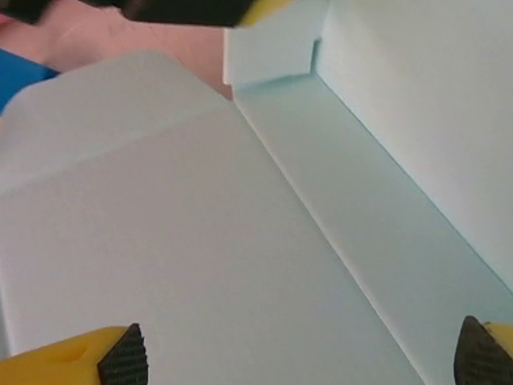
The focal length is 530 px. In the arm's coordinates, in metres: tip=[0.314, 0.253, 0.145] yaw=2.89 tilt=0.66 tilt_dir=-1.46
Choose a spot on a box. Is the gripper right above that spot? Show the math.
Box: at (443, 146)
Spot straight below the gripper: (366, 300)
Offset right in the image: about 0.026 m
Offset up in the image: about 0.049 m
Image right, in the arm's axes = (cos(yaw), sin(yaw)) = (cos(2.89), sin(2.89)) = (-0.969, 0.249)
Image up, in the arm's axes = (-sin(yaw), cos(yaw)) = (-0.249, -0.969)
Move = offset right * image right + offset up * image up = 0.026 * (-0.969, 0.249) + 0.049 * (-0.249, -0.969) = (-0.037, -0.041) m
New position = tip + move = (0.314, 0.253) + (-0.037, -0.041) = (0.277, 0.212) m
Distance to move = sqrt((-0.037)^2 + (-0.041)^2) = 0.055 m
Lined up (within 0.02 m)? 0.055 >= 0.02, so no
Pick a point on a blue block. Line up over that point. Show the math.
Blue block: at (10, 72)
Spot straight below the gripper: (366, 300)
Offset right in the image: about -0.179 m
Offset up in the image: about 0.102 m
Image right, in the arm's axes = (cos(yaw), sin(yaw)) = (cos(2.89), sin(2.89)) = (-0.969, 0.249)
Image up, in the arm's axes = (-sin(yaw), cos(yaw)) = (-0.249, -0.969)
Move = offset right * image right + offset up * image up = -0.179 * (-0.969, 0.249) + 0.102 * (-0.249, -0.969) = (0.148, -0.143) m
New position = tip + move = (0.314, 0.253) + (0.148, -0.143) = (0.462, 0.110) m
Distance to move = sqrt(0.148^2 + (-0.143)^2) = 0.206 m
Lined up to begin with (within 0.02 m)? 0.206 >= 0.02, so no
